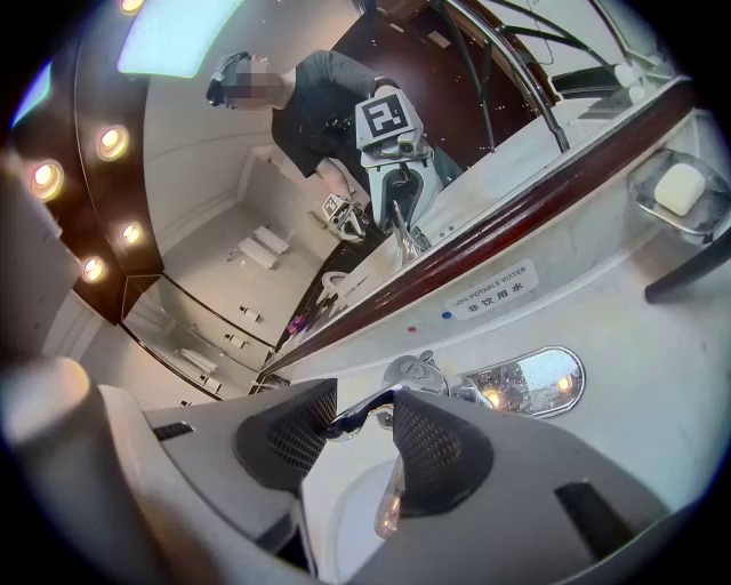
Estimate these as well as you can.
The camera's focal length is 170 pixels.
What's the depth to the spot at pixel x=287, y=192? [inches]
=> 55.8 in
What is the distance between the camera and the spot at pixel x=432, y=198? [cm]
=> 22.2 cm
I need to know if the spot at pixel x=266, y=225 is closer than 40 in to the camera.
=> no
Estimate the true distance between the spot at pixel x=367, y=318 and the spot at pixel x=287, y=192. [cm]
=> 177.1 cm
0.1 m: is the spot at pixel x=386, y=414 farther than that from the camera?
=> yes
